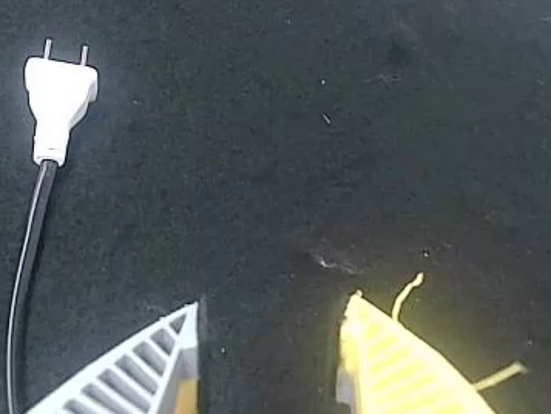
1. What is the depth value of the black table near [496, 71]?
Around 31.4 cm.
2. which is nearer, the point at [256, 332] or the point at [193, 145]
Should be the point at [256, 332].
3. For the point at [42, 96] and the point at [411, 111], which is farther from the camera?
The more distant is the point at [411, 111].
4. the camera and the point at [250, 124] less than 56 cm apart?
yes
